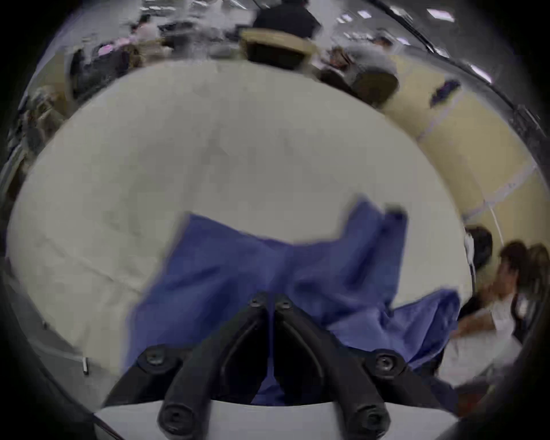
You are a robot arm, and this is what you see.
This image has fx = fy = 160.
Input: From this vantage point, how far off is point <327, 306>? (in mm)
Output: Close to 157 mm.
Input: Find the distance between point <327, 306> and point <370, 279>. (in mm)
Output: I'd say 75 mm.
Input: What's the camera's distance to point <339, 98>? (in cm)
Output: That's 52.0 cm.
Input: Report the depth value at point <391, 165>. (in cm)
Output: That's 35.3 cm.
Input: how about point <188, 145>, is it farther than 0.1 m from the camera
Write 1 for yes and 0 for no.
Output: 1
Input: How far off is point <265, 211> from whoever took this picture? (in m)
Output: Approximately 0.191 m.
